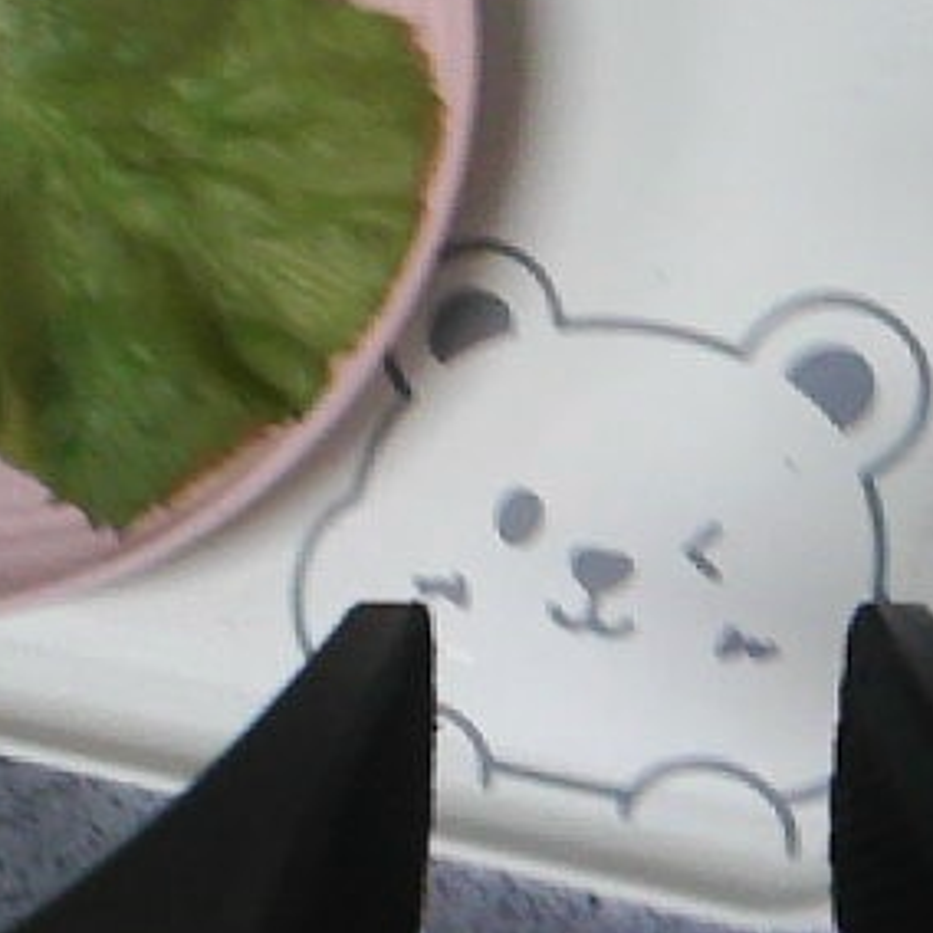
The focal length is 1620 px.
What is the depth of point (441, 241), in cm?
31.5
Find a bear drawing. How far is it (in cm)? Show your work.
Pixel: (632, 517)
Opposite edges: (360, 468), (882, 592)
Apparent size = √((882 - 360)² + (592 - 468)²) = 537 px
Real size ≈ 10.0 cm
Depth = focal length × real size / apparent size = 1620 × 10.0 / 537 = 30.2 cm
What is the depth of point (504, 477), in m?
0.30
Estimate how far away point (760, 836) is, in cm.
28.0
